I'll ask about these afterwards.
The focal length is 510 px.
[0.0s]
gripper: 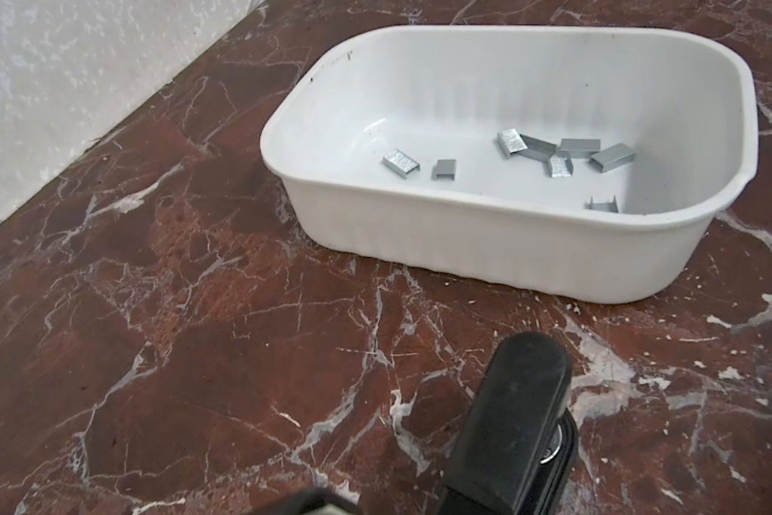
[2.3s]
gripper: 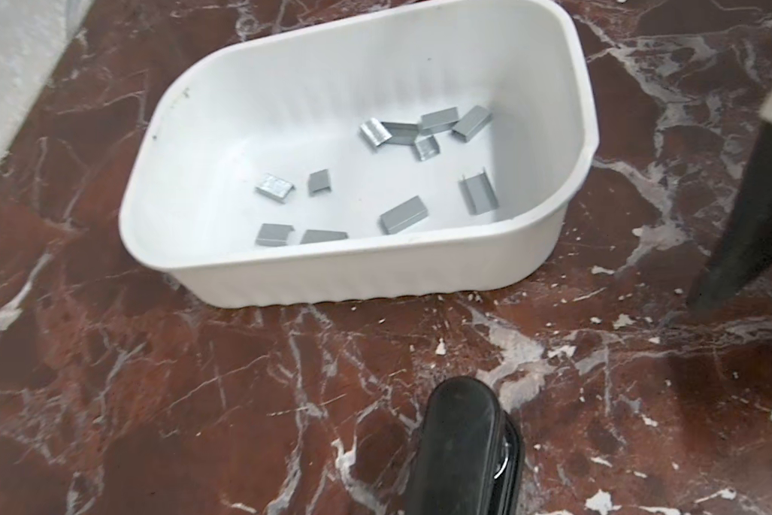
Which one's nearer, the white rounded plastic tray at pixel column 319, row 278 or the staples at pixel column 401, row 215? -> the white rounded plastic tray
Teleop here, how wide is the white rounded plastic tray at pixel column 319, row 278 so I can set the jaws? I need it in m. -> 0.165 m
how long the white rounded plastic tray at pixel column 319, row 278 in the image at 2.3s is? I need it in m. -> 0.247 m
